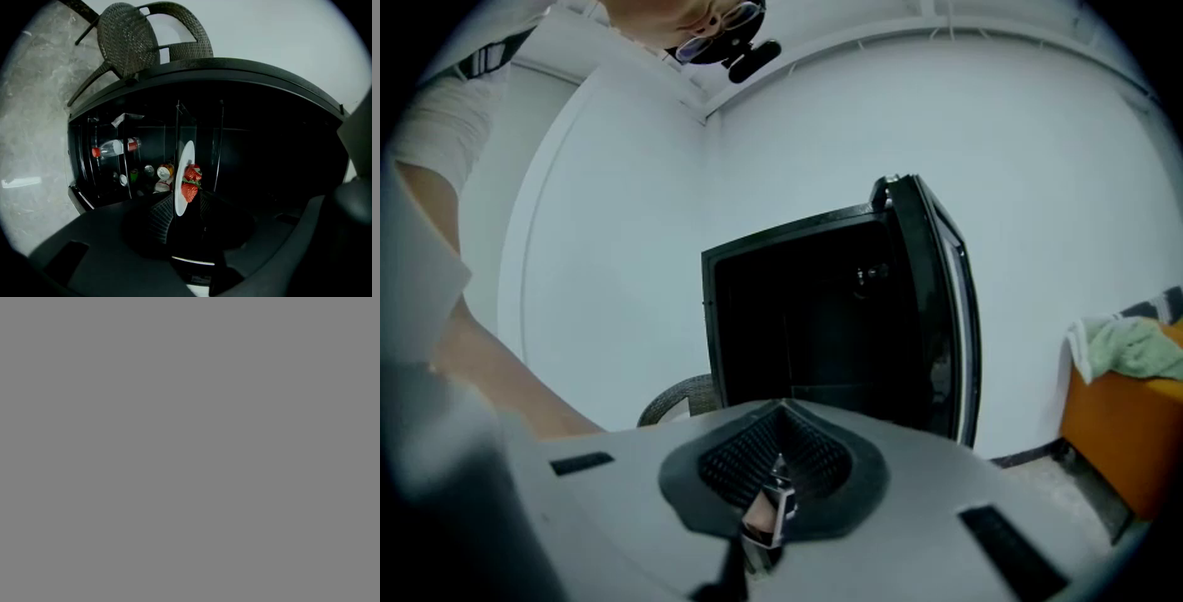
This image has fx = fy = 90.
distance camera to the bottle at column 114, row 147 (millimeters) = 332
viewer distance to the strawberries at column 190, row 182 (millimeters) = 169
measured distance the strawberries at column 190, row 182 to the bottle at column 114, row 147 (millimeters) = 368
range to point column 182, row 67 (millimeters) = 87
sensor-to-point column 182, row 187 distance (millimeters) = 164
